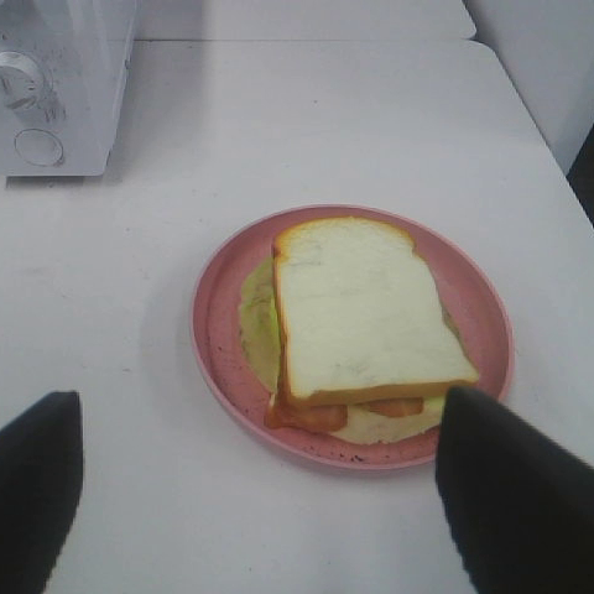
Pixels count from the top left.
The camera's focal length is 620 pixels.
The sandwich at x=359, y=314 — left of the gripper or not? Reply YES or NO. NO
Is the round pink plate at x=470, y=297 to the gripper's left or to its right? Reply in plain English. The lateral correction needed for the round pink plate at x=470, y=297 is to the right.
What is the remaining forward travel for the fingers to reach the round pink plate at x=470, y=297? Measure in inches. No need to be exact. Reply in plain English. The gripper's remaining advance to be level with the round pink plate at x=470, y=297 is 12 inches.
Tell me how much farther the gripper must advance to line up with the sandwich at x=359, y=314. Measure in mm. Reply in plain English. The gripper's remaining advance to be level with the sandwich at x=359, y=314 is 243 millimeters.
